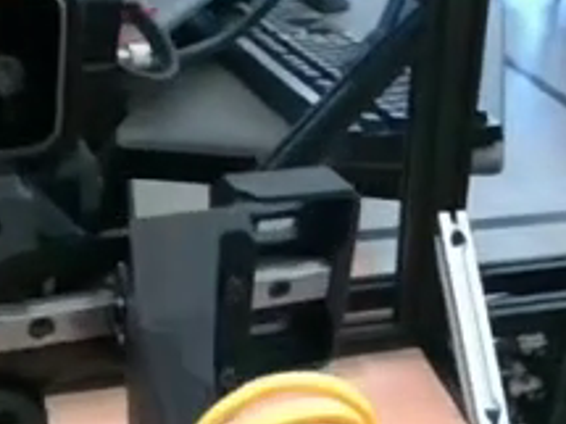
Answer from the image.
quick q: the spot at x=72, y=61 farther from cam than the spot at x=440, y=288? (Y/N) -> N.
From where this photo was taken, how far away is the spot at x=201, y=196? -> 82.1 cm.
Where along the depth axis is the spot at x=514, y=175, counting from the camera? -> 305.2 cm.
How far into the scene is the spot at x=467, y=385, counting from the camera? -> 53.7 cm.
Does the spot at x=346, y=188 fall at a range of less than 11 cm from the camera? (Y/N) -> N.
